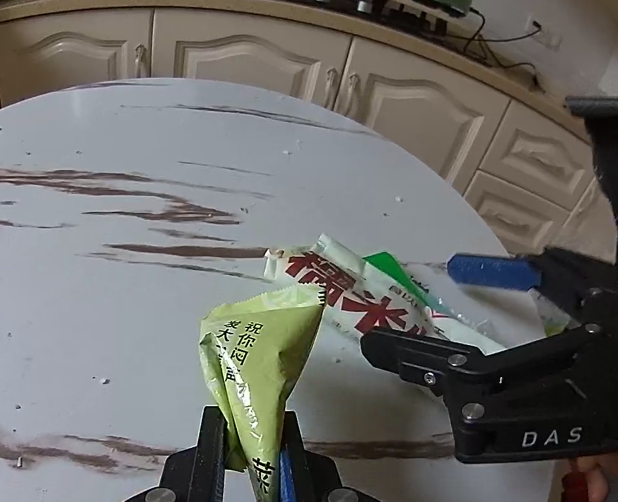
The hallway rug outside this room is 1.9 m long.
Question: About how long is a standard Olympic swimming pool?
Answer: 50 metres

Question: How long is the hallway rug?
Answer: The hallway rug is 1.9 m long.

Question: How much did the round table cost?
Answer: I can't tell the table's price from a photo.

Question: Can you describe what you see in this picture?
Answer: Two black grippers are over a pale round table with brown streaks, one of them holding a light-green wrapper, with more packaging lying on the table and cream cabinets behind.

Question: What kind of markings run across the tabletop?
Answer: The tabletop has brown, streaky markings on a pale background.

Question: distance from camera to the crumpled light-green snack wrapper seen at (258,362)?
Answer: 11.2 centimetres.

